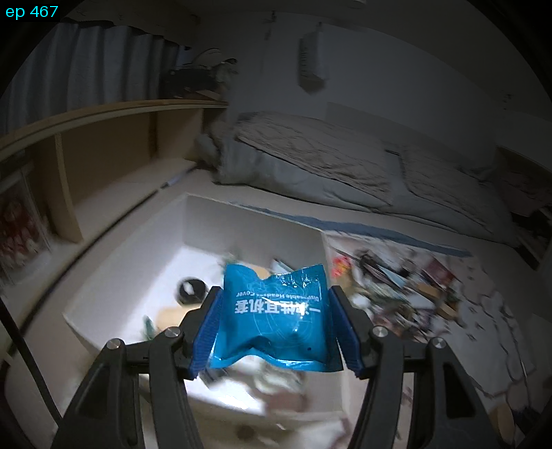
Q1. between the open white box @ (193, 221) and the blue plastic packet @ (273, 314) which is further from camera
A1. the open white box

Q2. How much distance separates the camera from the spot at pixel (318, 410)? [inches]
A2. 6.1 in

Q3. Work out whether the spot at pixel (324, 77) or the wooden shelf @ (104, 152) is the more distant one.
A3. the spot at pixel (324, 77)

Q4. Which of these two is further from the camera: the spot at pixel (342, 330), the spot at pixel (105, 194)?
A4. the spot at pixel (105, 194)

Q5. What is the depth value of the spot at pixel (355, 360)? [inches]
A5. 2.5 in

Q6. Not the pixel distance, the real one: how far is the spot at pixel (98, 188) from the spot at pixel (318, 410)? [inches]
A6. 34.1 in

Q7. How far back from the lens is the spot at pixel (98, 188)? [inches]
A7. 22.0 in

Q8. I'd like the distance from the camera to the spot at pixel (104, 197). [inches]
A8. 20.1 in

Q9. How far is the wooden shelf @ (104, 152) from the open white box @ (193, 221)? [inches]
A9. 22.2 in

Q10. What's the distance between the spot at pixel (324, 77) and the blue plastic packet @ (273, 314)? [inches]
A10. 45.3 in

